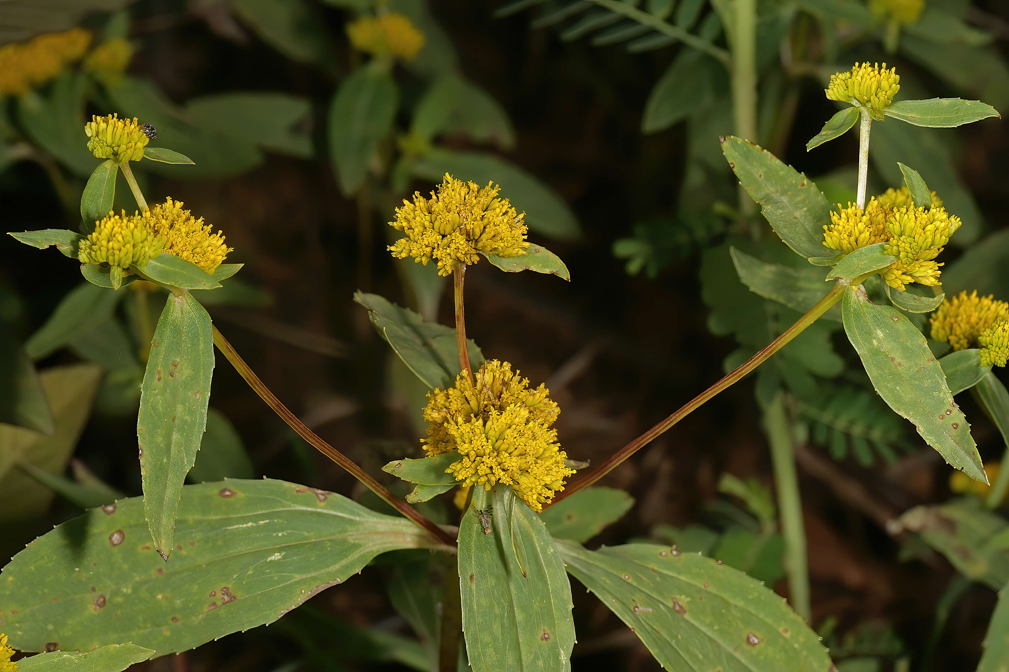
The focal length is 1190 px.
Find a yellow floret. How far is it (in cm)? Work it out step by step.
Position in the image: (458, 226)
Endpoints: (390, 225), (525, 223)
Apparent size = √((525 − 390)² + (225 − 223)²) = 135 px
Physical size ≈ 2.0 cm
Depth = focal length × physical size ÷ apparent size = 1190 × 2.0 ÷ 135 = 17.6 cm
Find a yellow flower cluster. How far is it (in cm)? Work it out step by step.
Position in the image: (498, 432)
Endpoints: (436, 390), (563, 487)
Apparent size = √((563 − 436)² + (487 − 390)²) = 160 px
Physical size ≈ 2.3 cm
Depth = focal length × physical size ÷ apparent size = 1190 × 2.3 ÷ 160 = 17.1 cm
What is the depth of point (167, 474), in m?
0.164
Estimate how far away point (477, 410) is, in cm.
18.1
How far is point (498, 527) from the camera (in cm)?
18.1
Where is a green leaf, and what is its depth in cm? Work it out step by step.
Position in the image: (172, 409)
Endpoints: (158, 552), (187, 292)
Apparent size = √((187 − 158)² + (552 − 292)²) = 262 px
Physical size ≈ 3.7 cm
Depth = focal length × physical size ÷ apparent size = 1190 × 3.7 ÷ 262 = 16.8 cm
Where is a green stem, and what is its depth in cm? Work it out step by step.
Position in the image: (709, 390)
Endpoints: (546, 505), (864, 278)
Apparent size = √((864 − 546)² + (505 − 278)²) = 391 px
Physical size ≈ 5.9 cm
Depth = focal length × physical size ÷ apparent size = 1190 × 5.9 ÷ 391 = 18.0 cm
